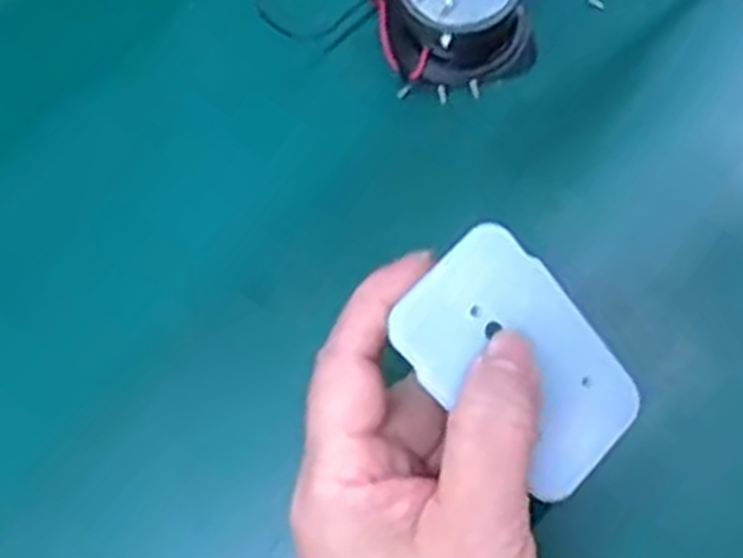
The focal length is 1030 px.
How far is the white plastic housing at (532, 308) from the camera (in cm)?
27.7
